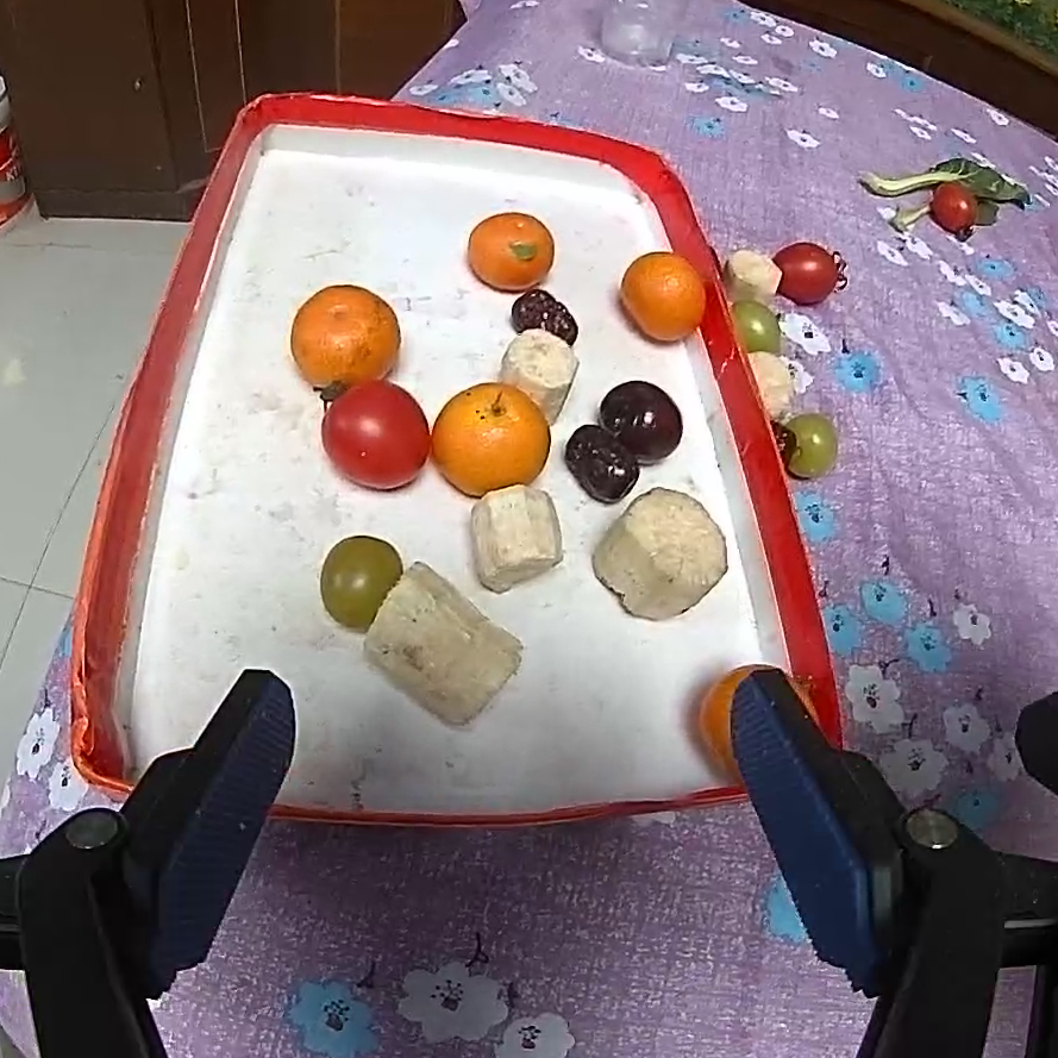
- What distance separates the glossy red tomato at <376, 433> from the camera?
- 0.212 meters.
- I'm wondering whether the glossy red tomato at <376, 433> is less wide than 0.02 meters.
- No.
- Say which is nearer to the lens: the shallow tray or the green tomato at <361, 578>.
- The green tomato.
